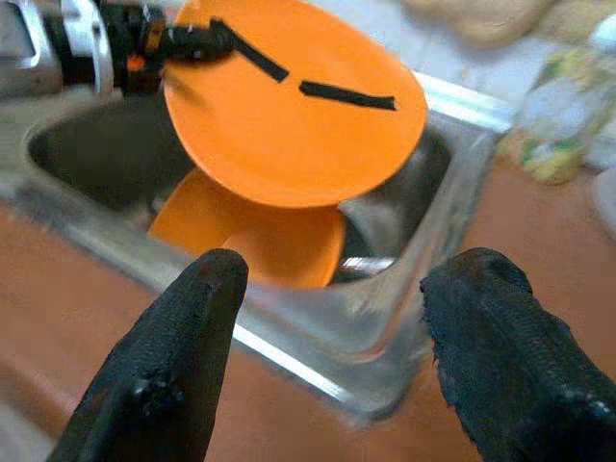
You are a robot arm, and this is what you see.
Depth order question: does the spot at x=539, y=307 come after the spot at x=66, y=115 going away from the camera?
No

How much is the distance from the spot at x=549, y=279 to the spot at x=472, y=134? Round it.
Roughly 26 centimeters

Which object lies further away from the lens, the spot at x=49, y=310 or the spot at x=549, y=279?
The spot at x=549, y=279

Which is farther out, the spot at x=181, y=238 or the spot at x=472, y=243?
The spot at x=181, y=238

Can you tell how far the spot at x=472, y=134 is from the camera? Round it.
Roughly 49 centimeters

Distance, the spot at x=472, y=243 to the spot at x=539, y=307? Round it.
Roughly 25 centimeters

What is the Euclidean distance between the spot at x=181, y=238 and the spot at x=66, y=115? Round it.
Roughly 17 centimeters

